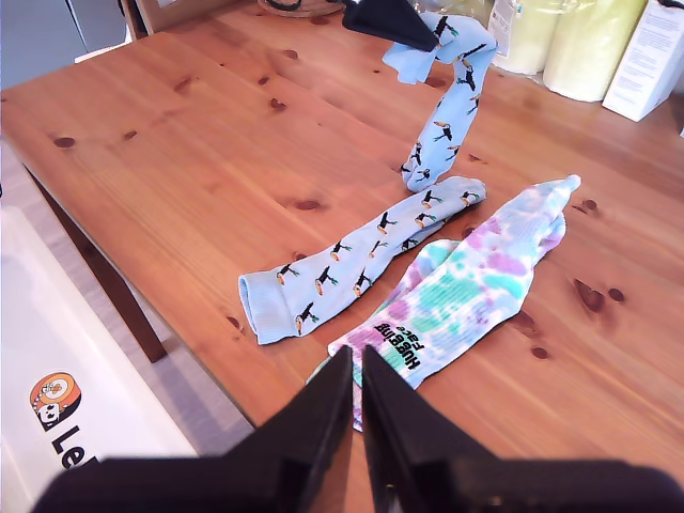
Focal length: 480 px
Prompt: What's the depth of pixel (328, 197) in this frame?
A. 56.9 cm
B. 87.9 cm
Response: A. 56.9 cm

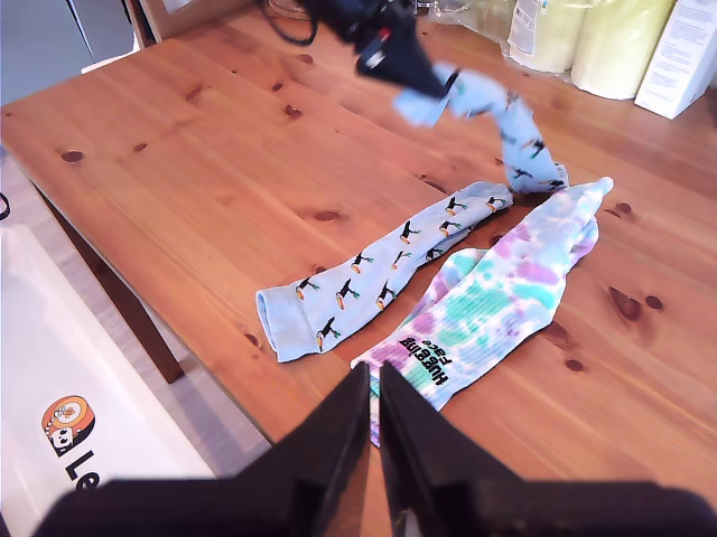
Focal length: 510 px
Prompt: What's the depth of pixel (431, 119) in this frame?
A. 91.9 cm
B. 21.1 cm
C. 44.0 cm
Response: C. 44.0 cm

